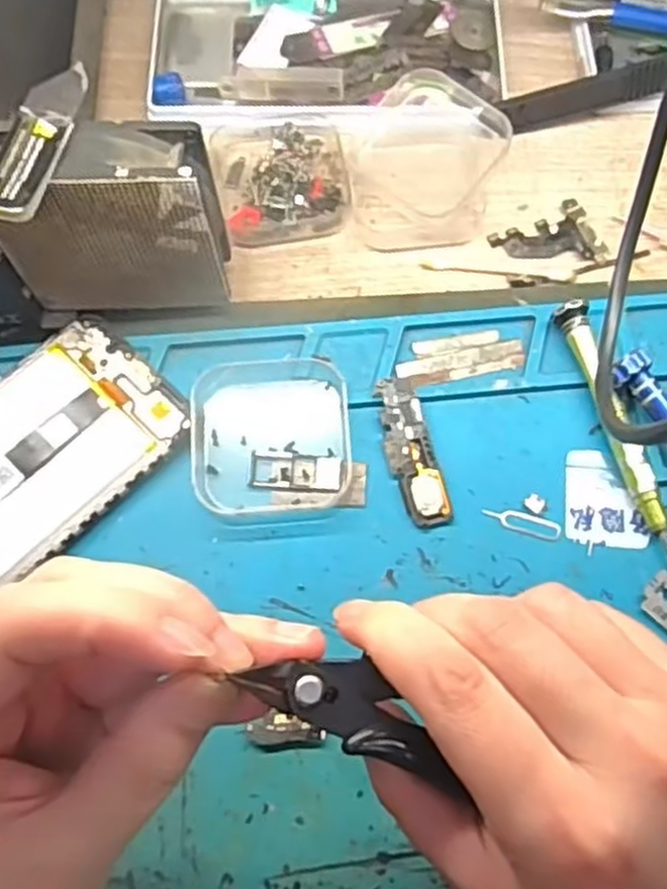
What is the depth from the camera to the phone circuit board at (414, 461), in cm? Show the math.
Opposite edges: (388, 378), (434, 527)
Physical size across the view ≈ 6.6 cm
Size in pixels = √((434 - 388)² + (527 - 378)²) = 156 px
Focal length ≈ 780 px
Distance from the camera = focal length · physical size / size in pixels = 780 · 6.6 / 156 = 33.0 cm
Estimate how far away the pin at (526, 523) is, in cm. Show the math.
Opposite edges: (482, 512), (561, 534)
Physical size across the view ≈ 3.4 cm
Size in pixels = √((561 - 482)² + (534 - 512)²) = 82 px
Distance from the camera = focal length · physical size / size in pixels = 780 · 3.4 / 82 = 32.3 cm
